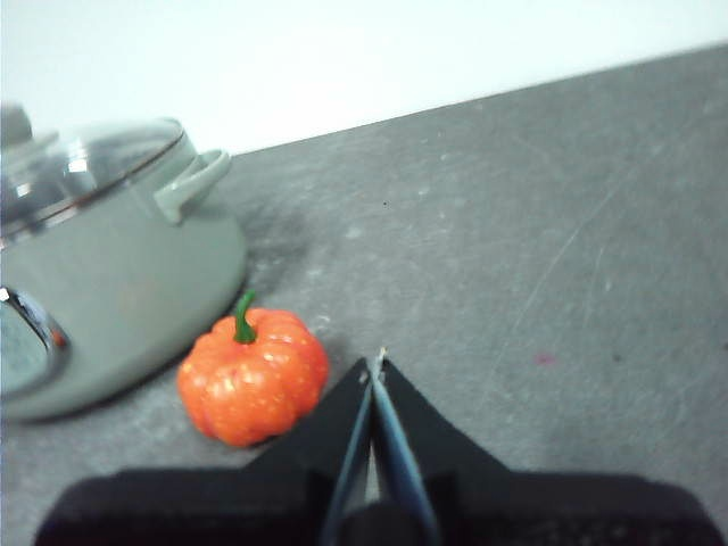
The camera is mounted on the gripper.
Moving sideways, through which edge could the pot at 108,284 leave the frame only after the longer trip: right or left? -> right
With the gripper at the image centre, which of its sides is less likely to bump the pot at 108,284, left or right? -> right
